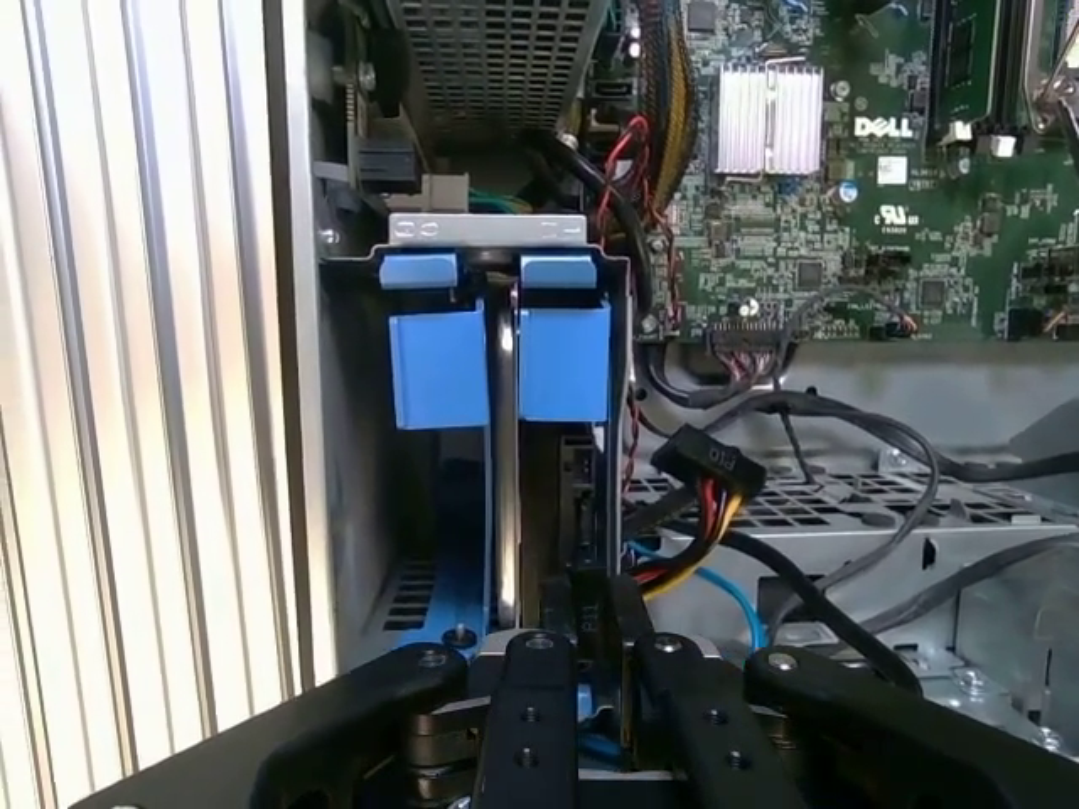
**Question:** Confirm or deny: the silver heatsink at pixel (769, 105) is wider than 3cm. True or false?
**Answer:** True

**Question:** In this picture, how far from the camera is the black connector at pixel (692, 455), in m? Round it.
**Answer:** 0.16m

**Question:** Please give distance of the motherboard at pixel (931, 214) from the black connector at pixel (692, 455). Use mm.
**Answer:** 217mm

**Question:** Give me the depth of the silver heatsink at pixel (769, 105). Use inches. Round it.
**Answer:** 11in

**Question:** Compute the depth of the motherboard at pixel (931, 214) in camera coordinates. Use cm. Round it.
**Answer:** 30cm

